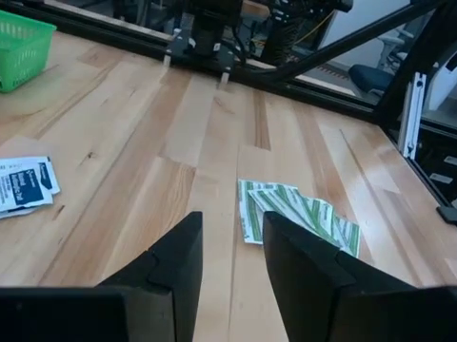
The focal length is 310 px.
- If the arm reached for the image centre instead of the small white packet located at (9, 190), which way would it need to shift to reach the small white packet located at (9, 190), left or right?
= left
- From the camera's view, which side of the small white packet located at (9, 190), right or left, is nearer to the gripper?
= right
